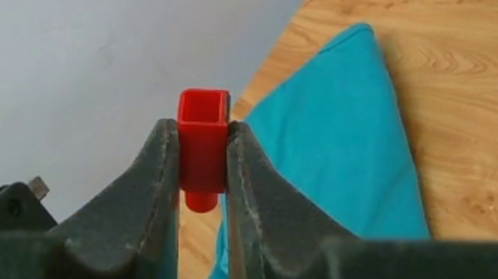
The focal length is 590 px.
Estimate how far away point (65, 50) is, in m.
0.763
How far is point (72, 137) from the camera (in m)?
0.783
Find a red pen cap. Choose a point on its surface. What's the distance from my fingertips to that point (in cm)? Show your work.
Where the fingertips would meet: pixel (184, 133), depth ~ 14.9 cm
Red pen cap: pixel (201, 120), depth ~ 13.8 cm
Ahead = object depth - fingertip depth = 13.8 - 14.9 = -1.1 cm
Right of the fingertips ~ 0.4 cm
Down from the fingertips ~ -0.4 cm
Total distance = sqrt(ahead**2 + right**2 + down**2) = sqrt((-1.1)**2 + 0.4**2 + (-0.4)**2) = 1.2 cm
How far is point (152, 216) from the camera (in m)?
0.087
